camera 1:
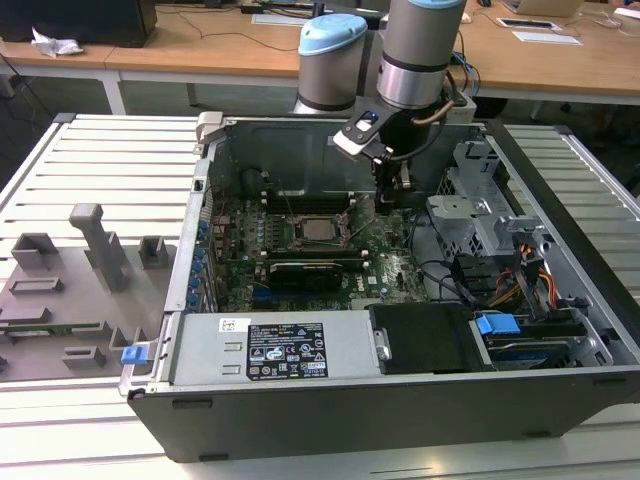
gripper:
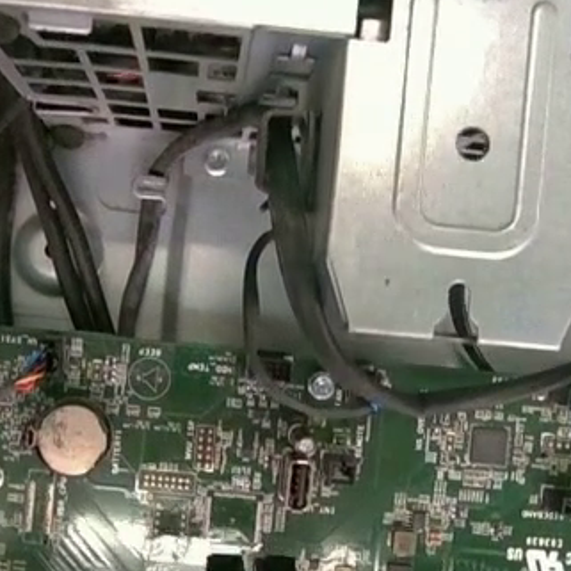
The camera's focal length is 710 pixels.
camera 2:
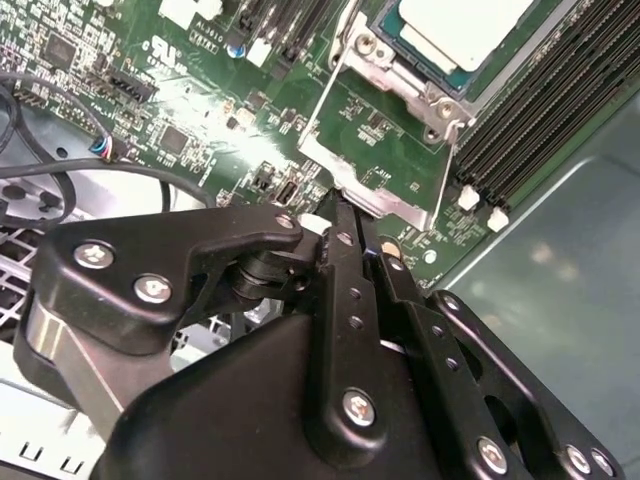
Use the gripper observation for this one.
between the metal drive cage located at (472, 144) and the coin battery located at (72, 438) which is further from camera The coin battery
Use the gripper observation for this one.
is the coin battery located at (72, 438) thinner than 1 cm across No
